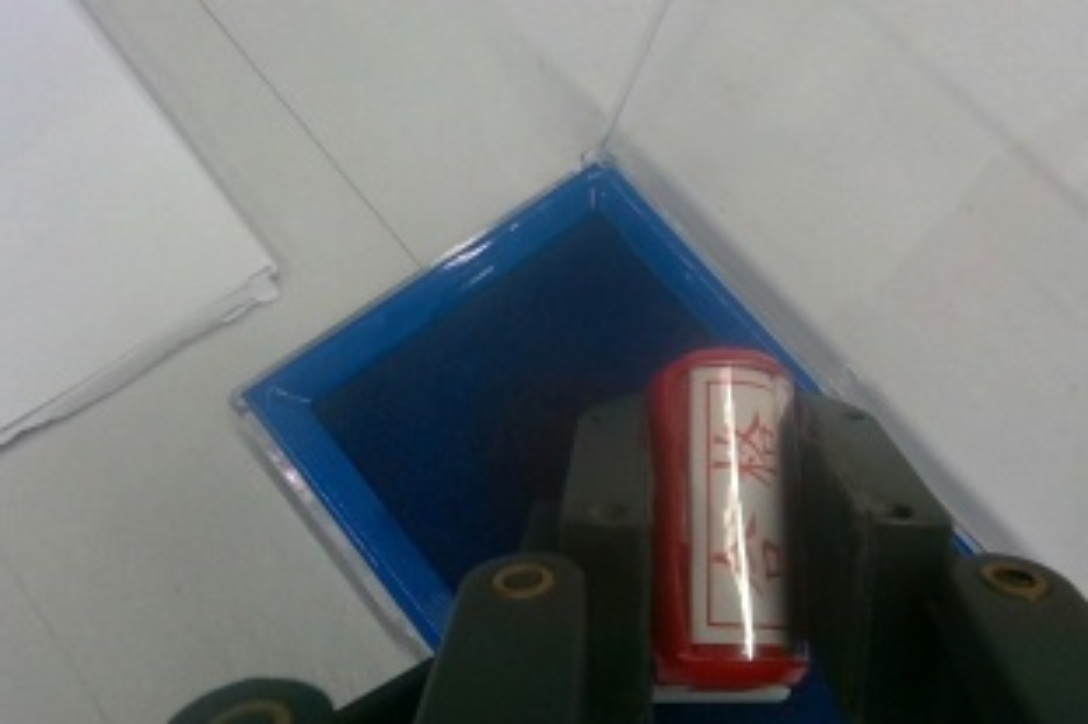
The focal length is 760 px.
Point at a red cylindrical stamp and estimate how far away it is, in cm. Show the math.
Pixel: (722, 393)
Edges: (722, 350), (731, 686)
Apparent span = √((731 - 722)² + (686 - 350)²) = 336 px
Real span ≈ 4.0 cm
Depth = focal length · real span / apparent span = 760 · 4.0 / 336 = 9.0 cm
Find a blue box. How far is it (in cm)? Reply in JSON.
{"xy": [414, 414], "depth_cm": 13.5}
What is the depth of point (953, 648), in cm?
6.6
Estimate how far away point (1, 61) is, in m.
0.163
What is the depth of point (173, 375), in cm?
14.8
